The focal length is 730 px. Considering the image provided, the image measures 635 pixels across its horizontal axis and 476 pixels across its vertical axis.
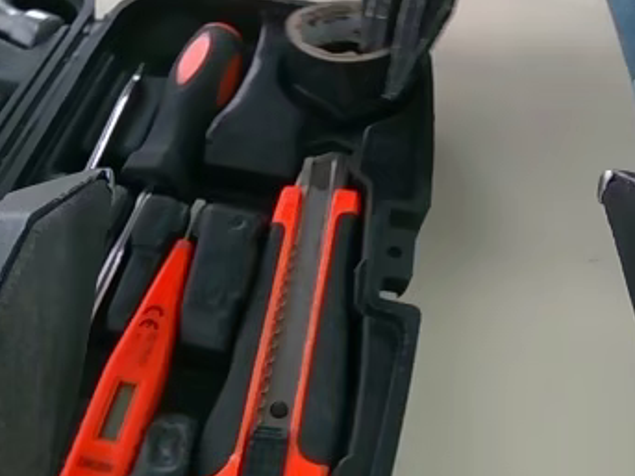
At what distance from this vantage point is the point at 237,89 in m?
0.29

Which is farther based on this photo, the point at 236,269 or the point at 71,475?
the point at 236,269

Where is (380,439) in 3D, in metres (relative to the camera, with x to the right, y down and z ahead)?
(0.016, 0.053, 0.201)

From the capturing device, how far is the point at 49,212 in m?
0.08

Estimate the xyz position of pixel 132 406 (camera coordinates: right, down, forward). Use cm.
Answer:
(-5.1, 4.6, 20.8)

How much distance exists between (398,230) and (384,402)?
0.06 meters

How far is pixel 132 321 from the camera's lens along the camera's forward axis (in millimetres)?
225

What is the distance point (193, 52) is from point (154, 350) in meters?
0.13

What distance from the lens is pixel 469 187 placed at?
286mm

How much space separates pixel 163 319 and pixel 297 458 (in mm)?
58

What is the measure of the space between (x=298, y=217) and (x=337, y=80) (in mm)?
58

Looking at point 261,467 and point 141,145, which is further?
point 141,145

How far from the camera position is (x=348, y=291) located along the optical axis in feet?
0.76

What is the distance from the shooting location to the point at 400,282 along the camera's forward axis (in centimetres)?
23.0

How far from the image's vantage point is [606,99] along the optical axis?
31.9 centimetres

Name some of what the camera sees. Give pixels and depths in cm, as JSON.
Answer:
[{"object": "tape roll", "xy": [337, 49], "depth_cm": 29.0}]

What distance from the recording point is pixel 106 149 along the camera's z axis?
264 millimetres

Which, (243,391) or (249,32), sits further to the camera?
(249,32)
